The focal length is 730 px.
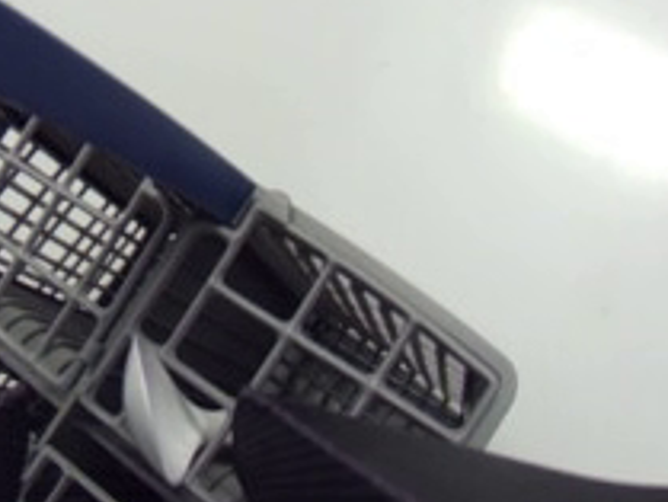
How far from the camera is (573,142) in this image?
261mm

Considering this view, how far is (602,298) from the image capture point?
9.59 inches

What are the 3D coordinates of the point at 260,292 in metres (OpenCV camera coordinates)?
(-0.015, 0.009, 0.152)

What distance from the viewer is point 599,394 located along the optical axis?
235mm

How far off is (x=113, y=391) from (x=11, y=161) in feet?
0.201

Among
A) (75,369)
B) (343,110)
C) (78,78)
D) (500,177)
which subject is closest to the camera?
(78,78)

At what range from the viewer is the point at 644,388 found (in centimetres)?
23.2

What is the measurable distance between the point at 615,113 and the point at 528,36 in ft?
0.152

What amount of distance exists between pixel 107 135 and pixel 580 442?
19.6cm

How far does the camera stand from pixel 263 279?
0.153 meters

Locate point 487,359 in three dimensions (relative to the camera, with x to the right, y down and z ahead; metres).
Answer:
(0.029, 0.020, 0.130)

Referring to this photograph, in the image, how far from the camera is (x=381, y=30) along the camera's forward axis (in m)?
0.289

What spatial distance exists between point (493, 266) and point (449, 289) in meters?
0.018

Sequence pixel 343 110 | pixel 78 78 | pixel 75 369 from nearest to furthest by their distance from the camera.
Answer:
pixel 78 78
pixel 75 369
pixel 343 110

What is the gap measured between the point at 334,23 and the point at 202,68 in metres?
0.060

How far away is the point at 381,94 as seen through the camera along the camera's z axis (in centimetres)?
28.1

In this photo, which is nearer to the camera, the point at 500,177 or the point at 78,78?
the point at 78,78

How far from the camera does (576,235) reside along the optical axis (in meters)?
0.251

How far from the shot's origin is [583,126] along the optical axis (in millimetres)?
262

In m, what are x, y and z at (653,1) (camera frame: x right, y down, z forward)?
(0.138, -0.097, 0.269)

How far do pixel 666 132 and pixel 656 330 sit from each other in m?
0.073

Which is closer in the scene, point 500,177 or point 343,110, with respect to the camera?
point 500,177
